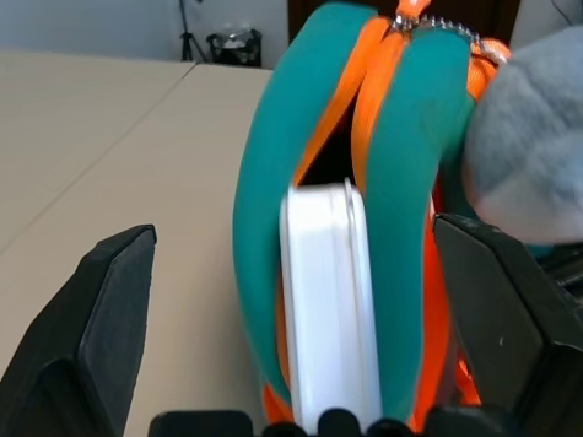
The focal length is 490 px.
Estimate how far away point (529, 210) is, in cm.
14.1
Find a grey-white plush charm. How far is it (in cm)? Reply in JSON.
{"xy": [557, 151], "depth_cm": 12.9}
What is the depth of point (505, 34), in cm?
203.7
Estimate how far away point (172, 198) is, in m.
0.510
